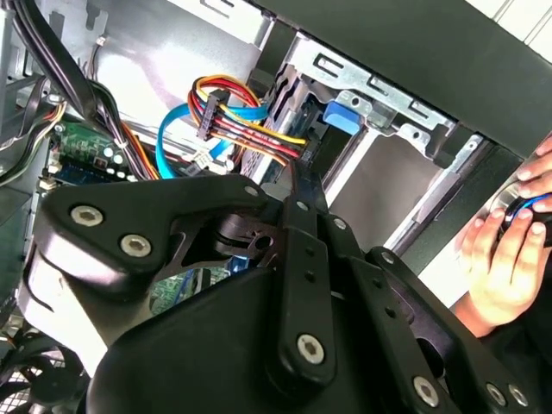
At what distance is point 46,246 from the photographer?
0.07 meters

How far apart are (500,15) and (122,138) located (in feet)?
1.05

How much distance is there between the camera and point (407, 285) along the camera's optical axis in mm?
109

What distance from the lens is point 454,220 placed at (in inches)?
6.77

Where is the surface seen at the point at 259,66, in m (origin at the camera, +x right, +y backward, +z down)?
(-0.006, -0.132, -0.054)

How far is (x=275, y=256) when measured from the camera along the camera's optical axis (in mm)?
94

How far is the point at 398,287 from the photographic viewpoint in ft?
0.36

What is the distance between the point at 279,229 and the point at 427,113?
0.295 ft

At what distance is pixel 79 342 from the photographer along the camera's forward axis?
68 millimetres

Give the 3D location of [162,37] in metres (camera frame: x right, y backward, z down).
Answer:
(-0.091, -0.274, -0.136)

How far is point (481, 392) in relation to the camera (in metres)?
0.08

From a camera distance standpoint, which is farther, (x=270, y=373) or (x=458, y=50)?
(x=458, y=50)

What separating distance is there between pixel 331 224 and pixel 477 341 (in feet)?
0.18

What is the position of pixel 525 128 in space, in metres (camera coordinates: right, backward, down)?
(0.110, -0.148, -0.034)

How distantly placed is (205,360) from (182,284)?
0.35m

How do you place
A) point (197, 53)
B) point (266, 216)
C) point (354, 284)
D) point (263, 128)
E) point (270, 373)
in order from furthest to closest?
point (197, 53), point (263, 128), point (266, 216), point (354, 284), point (270, 373)

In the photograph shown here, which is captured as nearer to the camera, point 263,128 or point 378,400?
point 378,400

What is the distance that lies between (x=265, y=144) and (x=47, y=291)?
11.0 centimetres

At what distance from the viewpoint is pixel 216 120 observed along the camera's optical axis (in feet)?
0.53

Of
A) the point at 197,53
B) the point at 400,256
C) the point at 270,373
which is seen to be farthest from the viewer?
the point at 197,53

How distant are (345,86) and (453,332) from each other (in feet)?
0.32

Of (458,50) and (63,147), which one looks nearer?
(458,50)

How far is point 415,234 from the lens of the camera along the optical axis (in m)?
0.18
